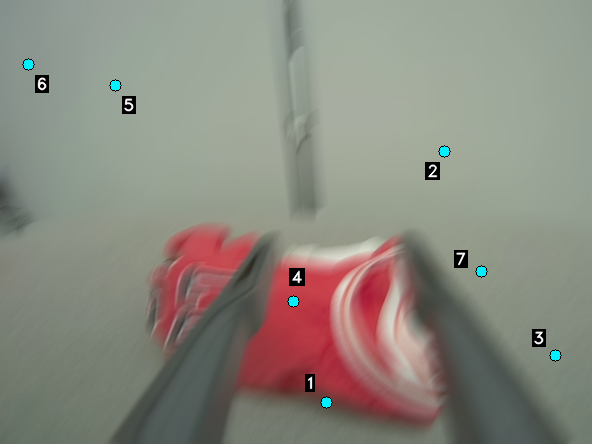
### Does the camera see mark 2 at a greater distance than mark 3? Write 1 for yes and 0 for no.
1

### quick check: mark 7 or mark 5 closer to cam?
Mark 7

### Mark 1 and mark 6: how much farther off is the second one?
Approximately 637 mm

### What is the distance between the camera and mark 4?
Approximately 235 mm

